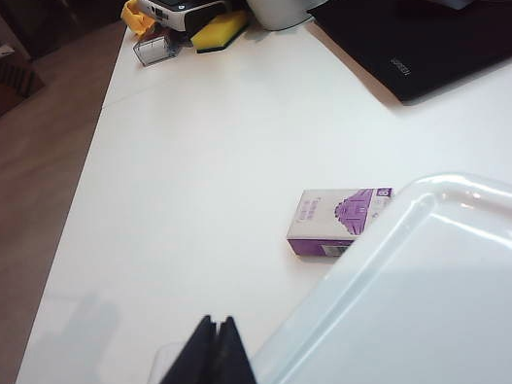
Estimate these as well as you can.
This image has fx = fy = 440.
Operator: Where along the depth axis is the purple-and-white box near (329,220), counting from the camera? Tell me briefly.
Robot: Estimated at 33.7 cm.
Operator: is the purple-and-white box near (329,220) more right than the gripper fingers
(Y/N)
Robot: Y.
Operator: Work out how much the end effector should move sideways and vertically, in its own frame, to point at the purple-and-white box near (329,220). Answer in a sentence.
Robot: You'd move 5.7 cm to the right and 13.2 cm down.
